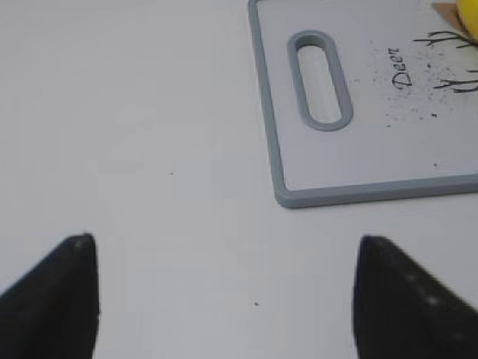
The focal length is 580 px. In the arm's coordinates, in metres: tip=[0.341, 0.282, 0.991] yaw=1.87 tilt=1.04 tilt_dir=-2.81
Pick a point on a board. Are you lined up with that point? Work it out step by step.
Board: at (382, 112)
Where the gripper would land if it went straight down: below the picture
Error right in the picture ≈ 0.112 m
Error up in the picture ≈ 0.234 m
Picture right, in the arm's axes = (cos(yaw), sin(yaw)) = (cos(1.87), sin(1.87)) = (-0.295, 0.956)
Picture up, in the arm's axes = (-sin(yaw), cos(yaw)) = (-0.956, -0.295)
Move = error right * picture right + error up * picture up = 0.112 * (-0.295, 0.956) + 0.234 * (-0.956, -0.295) = (-0.257, 0.038) m
New position = tip + move = (0.341, 0.282) + (-0.257, 0.038) = (0.084, 0.320) m
Length of the move = sqrt((-0.257)^2 + 0.038^2) = 0.260 m
Lined up (within 0.02 m)? 0.260 >= 0.02, so no
